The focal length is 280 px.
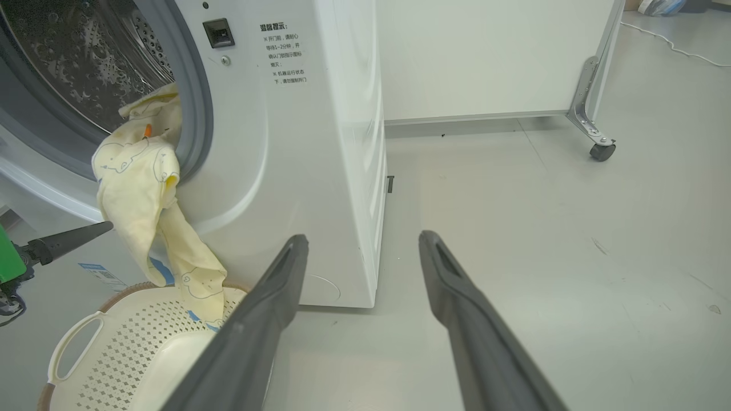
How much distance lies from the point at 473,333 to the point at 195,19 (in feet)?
1.001

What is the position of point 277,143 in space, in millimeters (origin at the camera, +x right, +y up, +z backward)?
(-89, 61, -290)

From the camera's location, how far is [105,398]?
1.399 ft

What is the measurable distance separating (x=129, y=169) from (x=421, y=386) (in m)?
0.509

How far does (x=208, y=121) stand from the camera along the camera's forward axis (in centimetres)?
30.4

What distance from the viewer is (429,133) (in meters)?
0.998

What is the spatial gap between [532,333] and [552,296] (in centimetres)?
9.3

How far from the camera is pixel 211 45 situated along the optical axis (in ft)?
0.809

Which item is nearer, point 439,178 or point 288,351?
point 288,351

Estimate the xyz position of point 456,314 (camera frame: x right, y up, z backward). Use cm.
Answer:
(2.4, -3.0, -7.5)

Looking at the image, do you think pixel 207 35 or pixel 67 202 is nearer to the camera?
pixel 207 35

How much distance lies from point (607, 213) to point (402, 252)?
494mm

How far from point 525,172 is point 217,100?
78.6 cm

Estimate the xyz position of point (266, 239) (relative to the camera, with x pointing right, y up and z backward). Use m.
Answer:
(-0.140, -0.052, -0.404)

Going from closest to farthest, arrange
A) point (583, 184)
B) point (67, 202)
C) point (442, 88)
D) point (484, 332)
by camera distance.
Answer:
point (484, 332)
point (67, 202)
point (583, 184)
point (442, 88)

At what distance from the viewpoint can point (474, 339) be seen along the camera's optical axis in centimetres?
6.7

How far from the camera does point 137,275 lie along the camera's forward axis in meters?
0.532

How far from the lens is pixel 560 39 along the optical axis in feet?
2.459

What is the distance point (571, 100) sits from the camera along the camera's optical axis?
86.3cm

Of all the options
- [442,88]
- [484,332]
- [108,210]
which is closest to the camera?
[484,332]

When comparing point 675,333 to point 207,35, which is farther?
point 675,333

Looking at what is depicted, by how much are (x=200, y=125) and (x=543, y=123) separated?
105.6cm

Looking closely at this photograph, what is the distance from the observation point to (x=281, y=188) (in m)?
0.332
